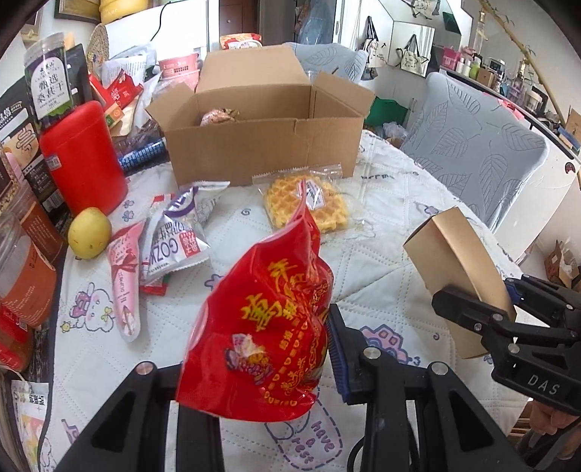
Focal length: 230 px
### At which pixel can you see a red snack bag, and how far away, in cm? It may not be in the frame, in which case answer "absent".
264,325, 6.5 centimeters

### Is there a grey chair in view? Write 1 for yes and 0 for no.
1

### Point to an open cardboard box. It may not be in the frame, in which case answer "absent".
264,144

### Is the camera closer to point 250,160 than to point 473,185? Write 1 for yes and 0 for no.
1

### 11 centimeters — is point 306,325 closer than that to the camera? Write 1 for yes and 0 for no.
1

